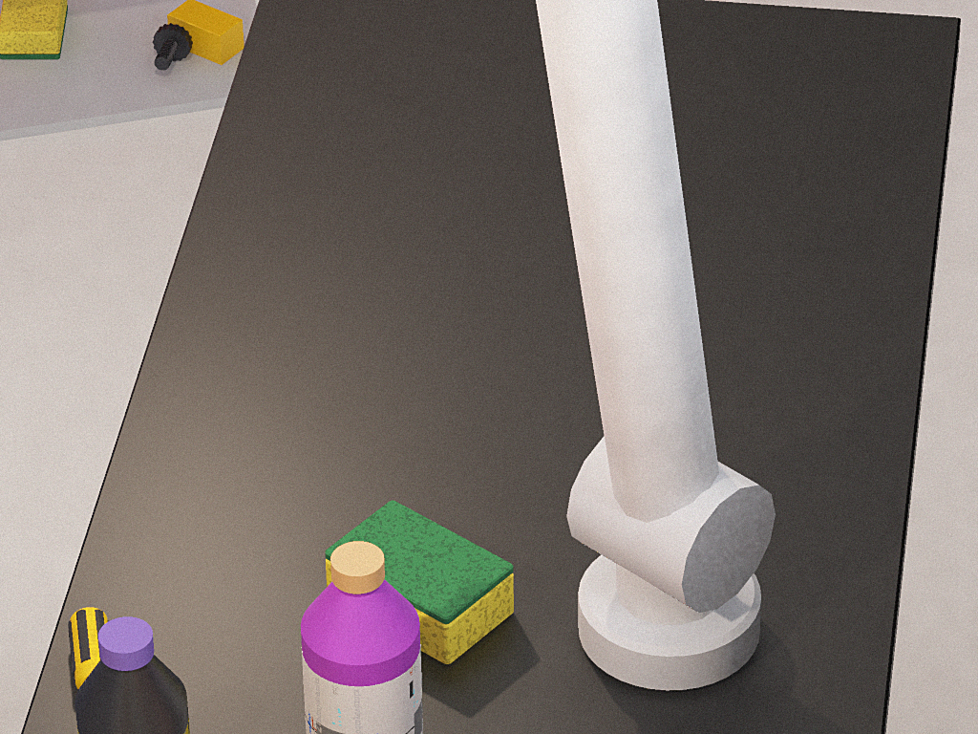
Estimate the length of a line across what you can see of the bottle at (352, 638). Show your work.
True span ≈ 6.7 cm
Endpoints: (301, 640), (419, 636)
Apparent span = √((419 − 301)² + (640 − 636)²) = 118 px
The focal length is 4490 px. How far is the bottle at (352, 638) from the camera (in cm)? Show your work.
Distance from the camera = focal length × true span ÷ apparent span = 4490 × 6.7 ÷ 118 = 254.9 cm
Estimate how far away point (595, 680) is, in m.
2.673
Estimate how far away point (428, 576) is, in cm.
268.9
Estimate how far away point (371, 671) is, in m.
2.522
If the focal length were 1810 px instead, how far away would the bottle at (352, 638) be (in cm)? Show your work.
Distance from the camera = focal length × true span ÷ apparent span = 1810 × 6.7 ÷ 118 = 102.8 cm
